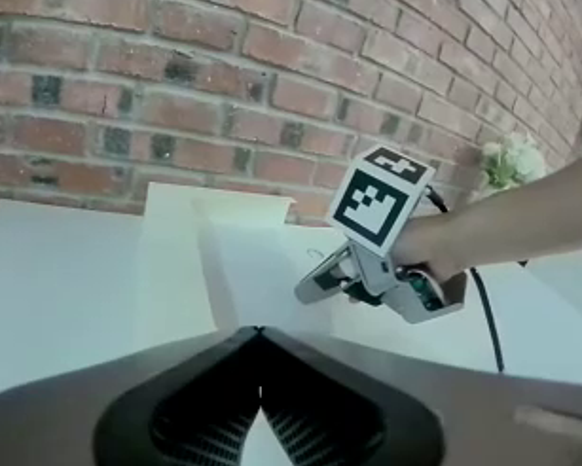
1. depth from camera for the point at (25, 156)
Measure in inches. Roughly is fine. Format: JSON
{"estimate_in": 12}
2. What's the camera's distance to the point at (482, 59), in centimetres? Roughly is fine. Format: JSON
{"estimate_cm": 51}
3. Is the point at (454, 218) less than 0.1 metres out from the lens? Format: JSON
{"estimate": false}
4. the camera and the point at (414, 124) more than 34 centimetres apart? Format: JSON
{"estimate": true}
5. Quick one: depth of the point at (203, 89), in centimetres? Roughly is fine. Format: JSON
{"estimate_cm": 35}
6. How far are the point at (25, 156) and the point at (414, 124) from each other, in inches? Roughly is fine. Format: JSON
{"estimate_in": 27}
